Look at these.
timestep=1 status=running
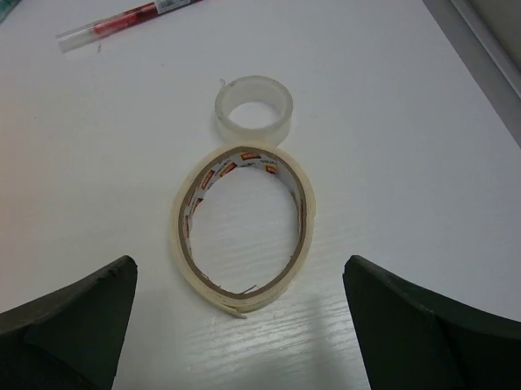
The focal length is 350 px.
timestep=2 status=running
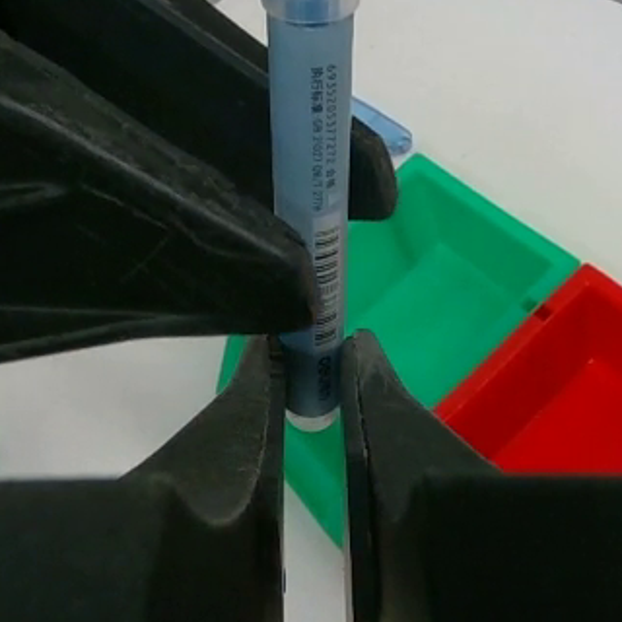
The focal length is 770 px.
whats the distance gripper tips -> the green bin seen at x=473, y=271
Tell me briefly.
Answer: I estimate 0.337 m.
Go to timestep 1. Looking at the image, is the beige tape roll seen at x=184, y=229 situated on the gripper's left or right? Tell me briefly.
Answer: Left, as far as I can tell.
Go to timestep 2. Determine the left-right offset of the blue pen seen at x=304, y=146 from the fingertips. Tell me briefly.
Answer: Around 0.001 m left.
